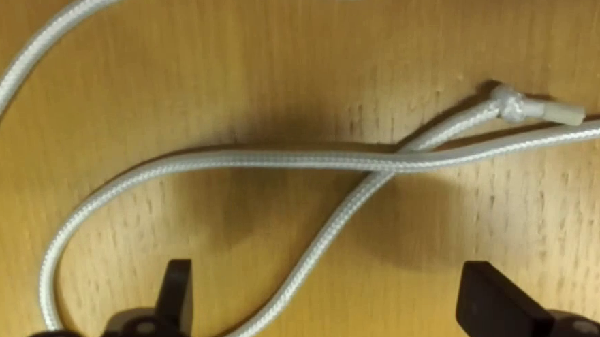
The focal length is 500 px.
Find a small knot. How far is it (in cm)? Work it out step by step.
Position in the image: (508, 97)
Endpoints: (502, 84), (519, 122)
Apparent span = √((519 − 502)² + (122 − 84)²) = 42 px
Physical span ≈ 1.4 cm
Distance from the camera = focal length × physical span ÷ apparent span = 500 × 1.4 ÷ 42 = 16.7 cm
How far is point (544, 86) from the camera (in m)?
0.16
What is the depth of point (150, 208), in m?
0.19
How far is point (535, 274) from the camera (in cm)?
18.5
